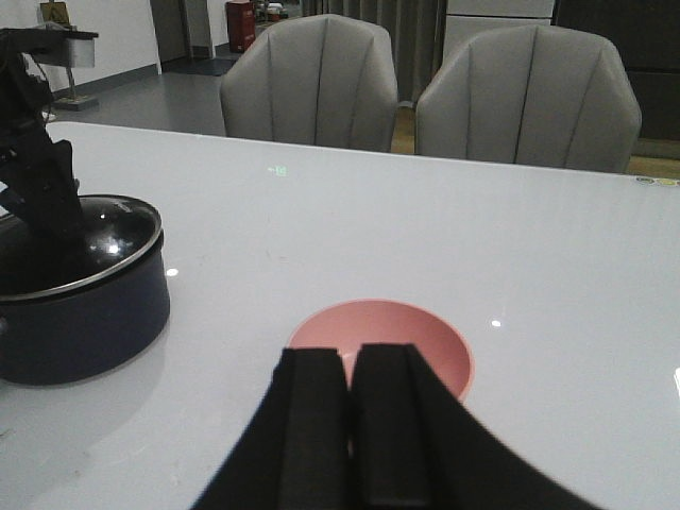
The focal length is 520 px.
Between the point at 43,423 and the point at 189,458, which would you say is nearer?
the point at 189,458

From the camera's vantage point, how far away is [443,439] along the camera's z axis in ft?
0.262

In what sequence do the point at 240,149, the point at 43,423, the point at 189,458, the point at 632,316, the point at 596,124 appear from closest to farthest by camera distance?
the point at 189,458
the point at 43,423
the point at 632,316
the point at 240,149
the point at 596,124

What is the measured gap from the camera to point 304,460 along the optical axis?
7.6 centimetres

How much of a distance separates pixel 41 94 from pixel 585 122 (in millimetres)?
1099

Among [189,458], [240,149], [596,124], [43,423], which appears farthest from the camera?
[596,124]

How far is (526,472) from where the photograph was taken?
0.072m

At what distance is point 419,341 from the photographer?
0.422 meters

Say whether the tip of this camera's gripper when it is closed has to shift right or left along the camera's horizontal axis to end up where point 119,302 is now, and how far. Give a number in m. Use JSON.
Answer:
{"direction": "left", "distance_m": 0.175}

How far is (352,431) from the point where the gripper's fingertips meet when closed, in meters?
0.028

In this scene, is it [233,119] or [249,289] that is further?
[233,119]

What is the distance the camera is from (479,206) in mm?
731

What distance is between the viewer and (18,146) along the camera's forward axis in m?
0.371

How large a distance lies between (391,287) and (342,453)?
47.7cm

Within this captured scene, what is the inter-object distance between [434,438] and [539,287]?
512 mm

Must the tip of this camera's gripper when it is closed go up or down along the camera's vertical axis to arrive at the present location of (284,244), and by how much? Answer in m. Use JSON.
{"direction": "up", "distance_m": 0.029}

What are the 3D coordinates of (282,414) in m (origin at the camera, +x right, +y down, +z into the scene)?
(-0.009, 0.029, 0.087)

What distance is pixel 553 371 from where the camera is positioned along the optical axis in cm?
44.0

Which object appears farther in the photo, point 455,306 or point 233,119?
point 233,119

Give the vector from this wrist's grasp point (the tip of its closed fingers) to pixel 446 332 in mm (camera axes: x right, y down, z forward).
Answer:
(82, 37, 290)

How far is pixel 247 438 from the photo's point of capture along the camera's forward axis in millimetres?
82

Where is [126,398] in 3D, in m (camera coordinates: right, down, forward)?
(-0.164, 0.122, 0.412)

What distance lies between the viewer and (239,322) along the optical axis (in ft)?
1.633

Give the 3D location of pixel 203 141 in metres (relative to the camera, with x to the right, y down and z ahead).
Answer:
(-0.251, -0.190, 0.986)

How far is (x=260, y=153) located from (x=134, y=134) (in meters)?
0.281

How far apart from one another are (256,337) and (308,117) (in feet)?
3.445

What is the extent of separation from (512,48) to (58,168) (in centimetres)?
111.1
